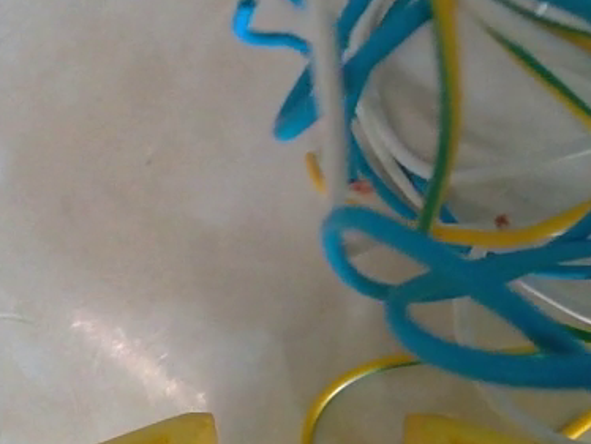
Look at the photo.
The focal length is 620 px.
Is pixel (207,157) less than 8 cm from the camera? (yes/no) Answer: No
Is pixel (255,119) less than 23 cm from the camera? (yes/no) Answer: Yes
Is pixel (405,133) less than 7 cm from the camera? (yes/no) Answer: No
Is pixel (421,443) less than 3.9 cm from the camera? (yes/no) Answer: No
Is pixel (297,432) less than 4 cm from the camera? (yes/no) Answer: No
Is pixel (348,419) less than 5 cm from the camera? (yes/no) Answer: No
